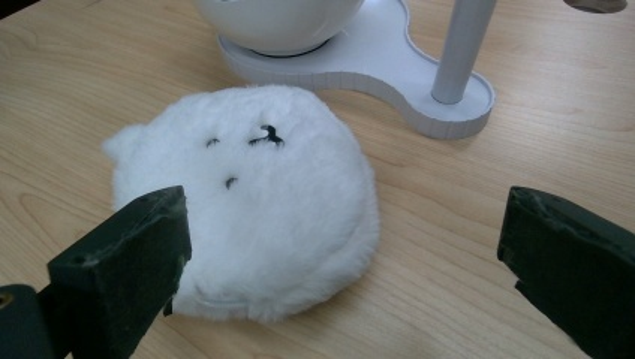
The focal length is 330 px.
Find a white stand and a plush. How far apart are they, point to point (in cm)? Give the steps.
White stand: at (369, 62), depth ≈ 23.9 cm
Plush: at (252, 145), depth ≈ 16.2 cm
Difference across the image ≈ 10.0 cm
Depth difference = 23.9 − 16.2 = 7.7 cm
Total distance = √(difference across the image² + depth difference²) = √(10.0² + 7.7²) = 12.6 cm
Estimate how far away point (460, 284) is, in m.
0.15
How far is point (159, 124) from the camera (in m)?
0.18
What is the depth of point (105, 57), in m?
0.30
